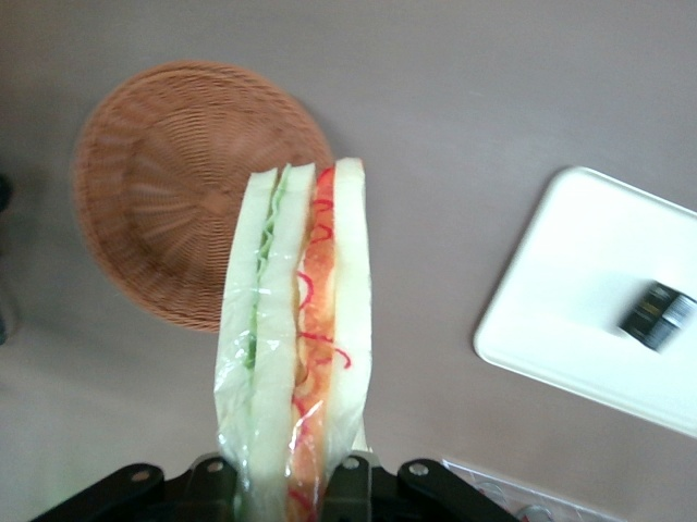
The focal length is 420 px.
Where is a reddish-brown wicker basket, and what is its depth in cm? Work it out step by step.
Pixel: (170, 149)
Edge pixels: (114, 282), (255, 74)
Size in pixels = √((255 - 114)² + (282 - 74)²) = 251 px
Real size ≈ 28.1 cm
Depth = focal length × real size / size in pixels = 420 × 28.1 / 251 = 47.0 cm
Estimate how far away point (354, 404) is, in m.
0.117
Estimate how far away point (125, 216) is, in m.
0.496
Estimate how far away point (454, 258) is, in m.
0.522
